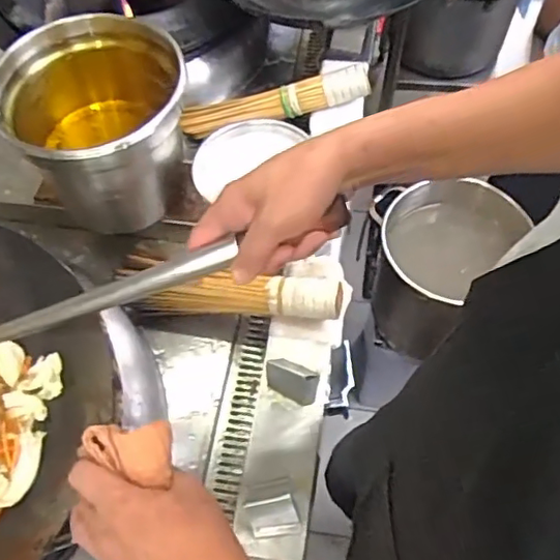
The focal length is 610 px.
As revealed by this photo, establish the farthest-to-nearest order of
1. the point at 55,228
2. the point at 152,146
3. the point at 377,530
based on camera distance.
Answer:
the point at 55,228, the point at 152,146, the point at 377,530

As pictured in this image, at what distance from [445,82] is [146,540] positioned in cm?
154.0

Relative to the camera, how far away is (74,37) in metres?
0.77

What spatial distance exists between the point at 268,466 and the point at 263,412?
0.06 metres

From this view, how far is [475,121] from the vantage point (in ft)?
1.47

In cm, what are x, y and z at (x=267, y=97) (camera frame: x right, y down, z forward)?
(-1.9, -27.5, 92.5)

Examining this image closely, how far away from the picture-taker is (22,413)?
0.64m

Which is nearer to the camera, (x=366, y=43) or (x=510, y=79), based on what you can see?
(x=510, y=79)

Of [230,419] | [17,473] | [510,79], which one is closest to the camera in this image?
[510,79]

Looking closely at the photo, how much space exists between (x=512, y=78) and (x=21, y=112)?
0.58 m

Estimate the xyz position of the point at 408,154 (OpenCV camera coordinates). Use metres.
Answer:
(0.095, -0.092, 0.454)

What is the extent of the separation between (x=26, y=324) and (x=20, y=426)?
173 millimetres

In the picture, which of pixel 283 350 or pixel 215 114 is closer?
pixel 283 350

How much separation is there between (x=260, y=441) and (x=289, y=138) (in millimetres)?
411

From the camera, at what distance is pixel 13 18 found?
3.081ft

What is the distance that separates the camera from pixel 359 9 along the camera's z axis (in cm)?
89.7

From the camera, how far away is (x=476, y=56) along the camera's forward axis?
5.117 feet

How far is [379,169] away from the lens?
1.501ft

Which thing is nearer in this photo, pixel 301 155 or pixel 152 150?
pixel 301 155

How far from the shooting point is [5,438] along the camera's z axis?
0.63 metres

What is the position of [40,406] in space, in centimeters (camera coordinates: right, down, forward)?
(-25.5, 13.5, 64.6)

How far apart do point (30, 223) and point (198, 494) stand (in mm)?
613

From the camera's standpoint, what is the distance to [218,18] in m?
0.99
